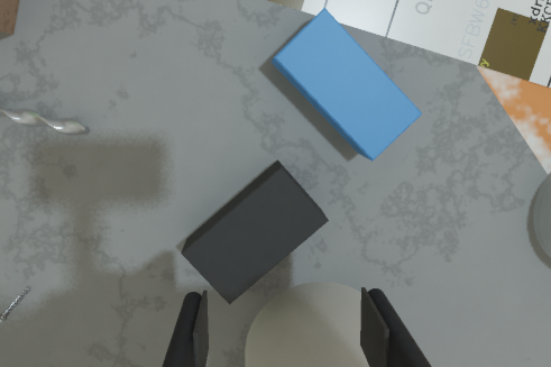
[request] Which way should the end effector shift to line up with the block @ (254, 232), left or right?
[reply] left
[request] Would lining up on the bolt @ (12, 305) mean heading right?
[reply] Nope.
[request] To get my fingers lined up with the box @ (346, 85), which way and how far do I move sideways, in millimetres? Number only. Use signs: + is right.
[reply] 33
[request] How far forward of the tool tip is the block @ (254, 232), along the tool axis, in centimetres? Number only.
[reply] 6.5
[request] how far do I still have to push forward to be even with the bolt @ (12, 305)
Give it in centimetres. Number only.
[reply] 8.2
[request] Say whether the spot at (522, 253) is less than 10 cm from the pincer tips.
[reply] Nope.
